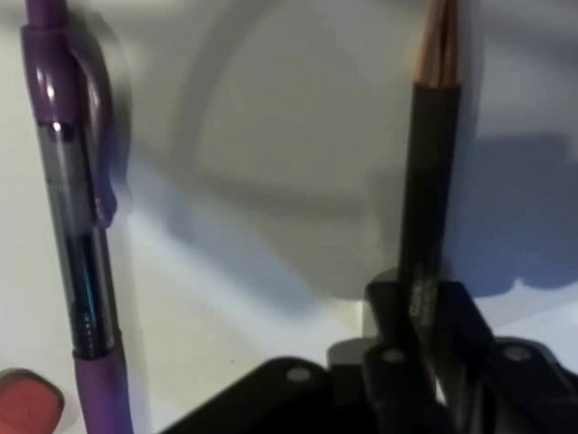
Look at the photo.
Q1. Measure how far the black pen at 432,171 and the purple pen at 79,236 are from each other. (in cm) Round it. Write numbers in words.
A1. Eight centimetres.

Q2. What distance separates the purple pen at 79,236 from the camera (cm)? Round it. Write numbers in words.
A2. Sixteen centimetres.

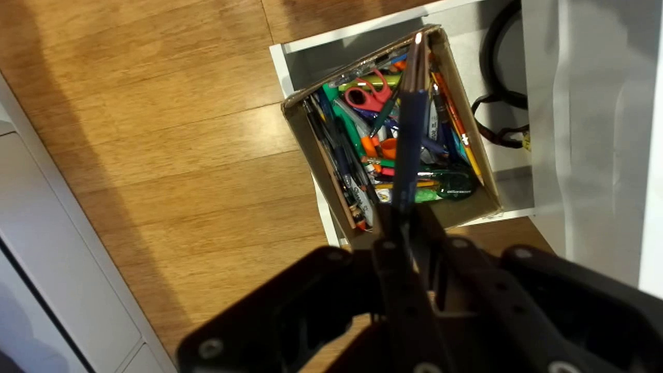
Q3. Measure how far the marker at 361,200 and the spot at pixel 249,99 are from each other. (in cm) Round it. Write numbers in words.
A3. Sixty-one centimetres.

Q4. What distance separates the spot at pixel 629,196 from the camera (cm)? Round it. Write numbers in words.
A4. Twenty-eight centimetres.

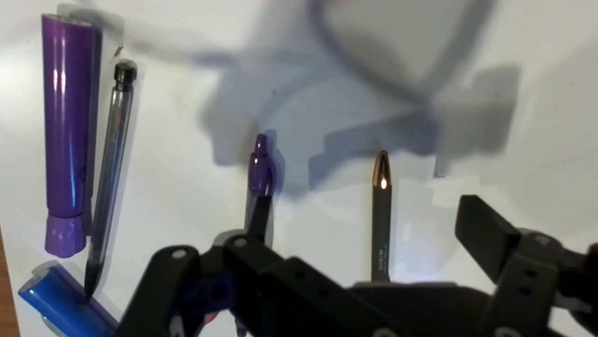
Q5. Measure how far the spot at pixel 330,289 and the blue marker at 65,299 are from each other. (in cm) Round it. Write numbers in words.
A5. Nineteen centimetres.

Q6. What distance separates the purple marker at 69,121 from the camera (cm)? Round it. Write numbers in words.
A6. Sixteen centimetres.

